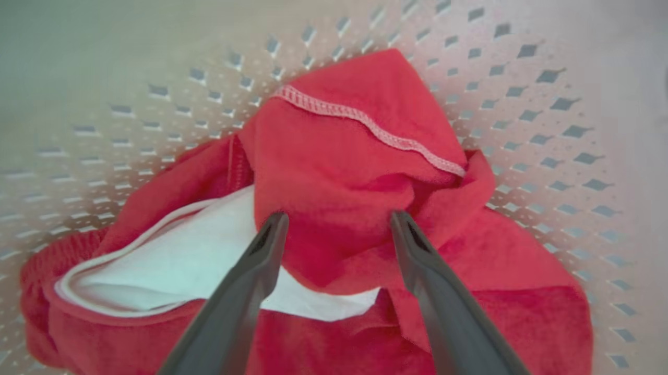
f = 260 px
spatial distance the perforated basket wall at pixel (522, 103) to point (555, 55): 2cm
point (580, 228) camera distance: 11cm
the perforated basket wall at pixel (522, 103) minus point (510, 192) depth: -3cm
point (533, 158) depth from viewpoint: 12cm
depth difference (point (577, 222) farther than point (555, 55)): 3cm
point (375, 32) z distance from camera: 10cm
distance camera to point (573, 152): 10cm
